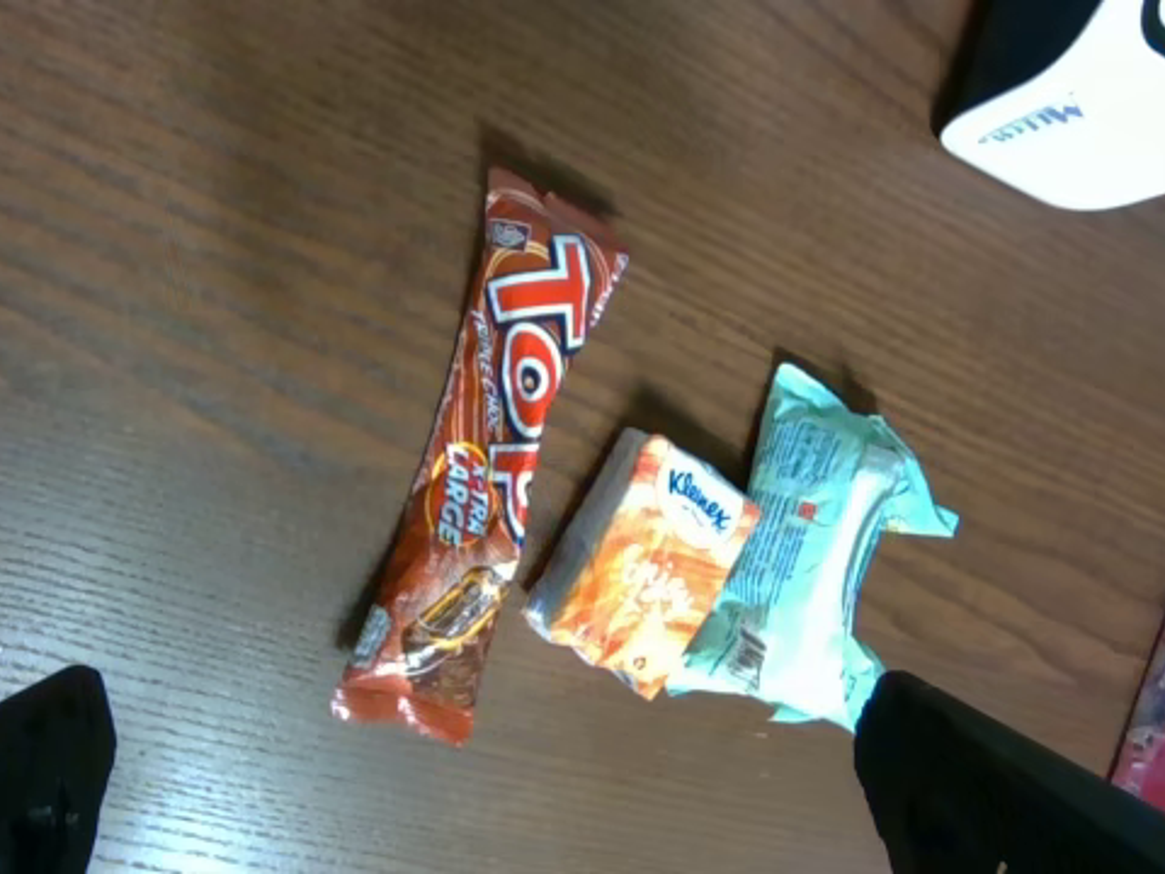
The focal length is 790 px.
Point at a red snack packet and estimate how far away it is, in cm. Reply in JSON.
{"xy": [552, 265], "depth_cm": 22.7}
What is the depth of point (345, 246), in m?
0.240
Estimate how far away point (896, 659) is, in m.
0.327
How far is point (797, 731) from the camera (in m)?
0.317
